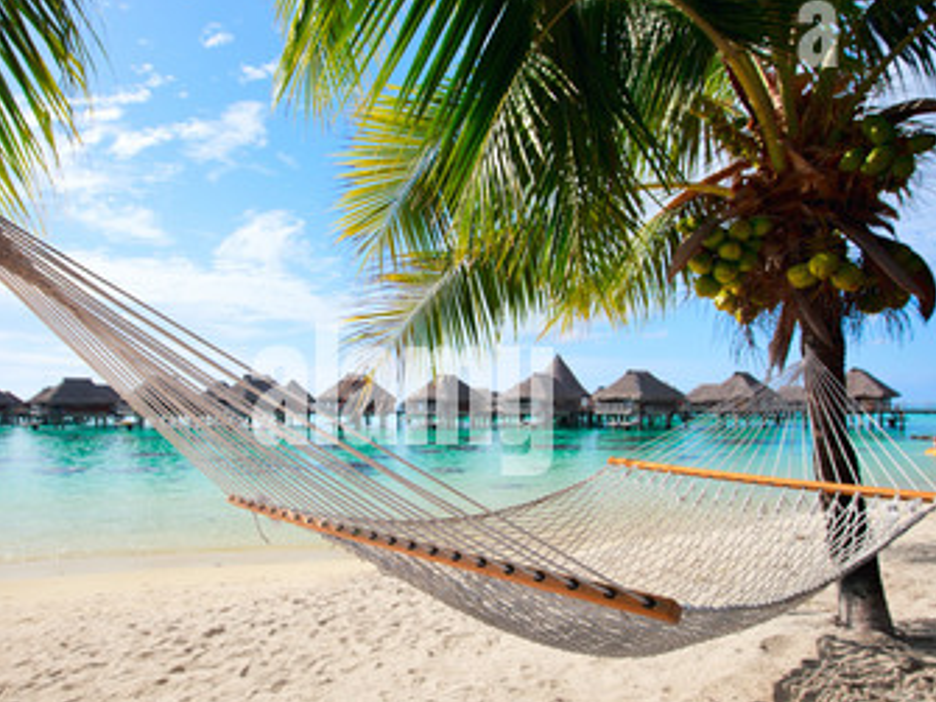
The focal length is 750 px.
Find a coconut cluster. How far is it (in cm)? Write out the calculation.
Pixel: (814, 250)
Endpoints: (713, 303), (934, 146)
Apparent size = sqrt((934 - 713)^2 + (303 - 146)^2) = 271 px
Real size ≈ 109.6 cm
Distance from the camera = focal length * real size / apparent size = 750 * 109.6 / 271 = 303.3 cm
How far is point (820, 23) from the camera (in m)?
2.814
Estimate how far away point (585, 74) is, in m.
2.477
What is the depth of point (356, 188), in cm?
446.1
